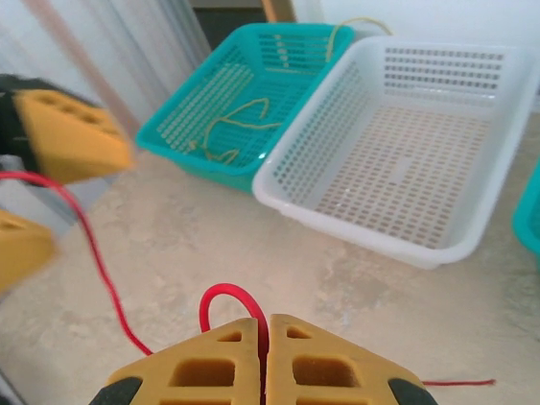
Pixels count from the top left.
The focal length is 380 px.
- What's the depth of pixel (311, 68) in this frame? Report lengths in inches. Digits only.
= 28.5
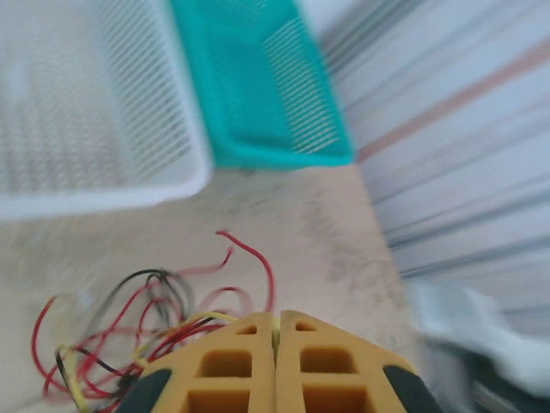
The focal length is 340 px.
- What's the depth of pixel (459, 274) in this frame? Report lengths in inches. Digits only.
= 26.5
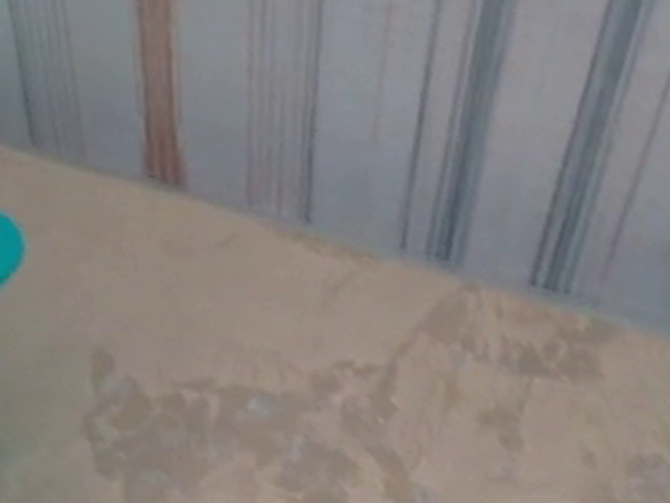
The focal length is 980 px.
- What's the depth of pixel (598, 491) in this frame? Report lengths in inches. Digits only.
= 19.5
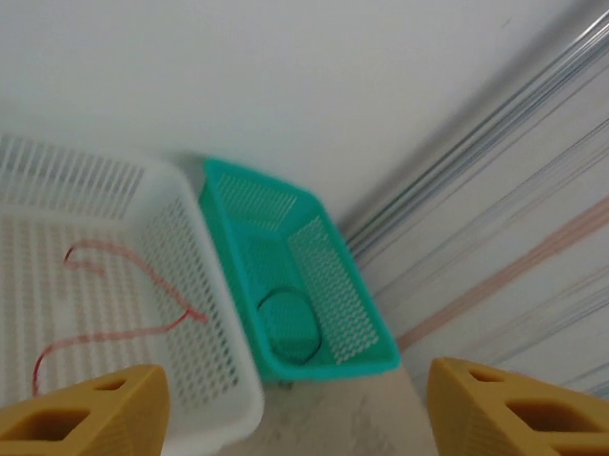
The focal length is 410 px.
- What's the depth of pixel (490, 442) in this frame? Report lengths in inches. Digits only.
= 2.6
